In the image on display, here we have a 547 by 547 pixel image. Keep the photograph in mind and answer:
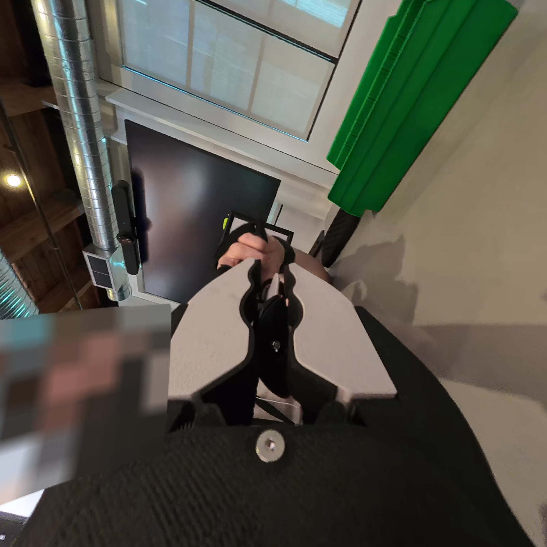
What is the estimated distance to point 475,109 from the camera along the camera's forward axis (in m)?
0.284

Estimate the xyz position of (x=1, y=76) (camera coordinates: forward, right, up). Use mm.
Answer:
(2142, -2331, 1696)

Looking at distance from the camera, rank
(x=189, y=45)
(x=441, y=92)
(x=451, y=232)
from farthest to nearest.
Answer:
(x=189, y=45)
(x=441, y=92)
(x=451, y=232)

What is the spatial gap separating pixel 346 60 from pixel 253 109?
0.977 meters

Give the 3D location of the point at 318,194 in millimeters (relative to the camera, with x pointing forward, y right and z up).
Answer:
(2883, 538, 920)

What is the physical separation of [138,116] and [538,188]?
131.60 inches

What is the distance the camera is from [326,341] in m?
0.078

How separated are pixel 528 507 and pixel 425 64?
426 millimetres

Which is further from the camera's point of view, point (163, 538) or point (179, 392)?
point (179, 392)

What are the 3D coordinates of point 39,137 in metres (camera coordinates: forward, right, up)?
(2.622, -2.468, 1.434)

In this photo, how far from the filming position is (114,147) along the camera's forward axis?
3019mm

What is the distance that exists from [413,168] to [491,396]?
0.326 meters

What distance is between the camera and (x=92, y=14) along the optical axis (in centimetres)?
226.3

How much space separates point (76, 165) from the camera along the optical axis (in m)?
2.503

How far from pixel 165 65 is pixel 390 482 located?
3439 mm

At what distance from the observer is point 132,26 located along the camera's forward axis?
2.345m

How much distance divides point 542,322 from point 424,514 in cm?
19.0

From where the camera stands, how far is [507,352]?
0.172m

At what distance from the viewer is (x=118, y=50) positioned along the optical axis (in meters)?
2.428

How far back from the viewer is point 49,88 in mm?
2344

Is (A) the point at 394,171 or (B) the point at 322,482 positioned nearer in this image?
(B) the point at 322,482

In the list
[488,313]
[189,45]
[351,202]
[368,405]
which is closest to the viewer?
[368,405]
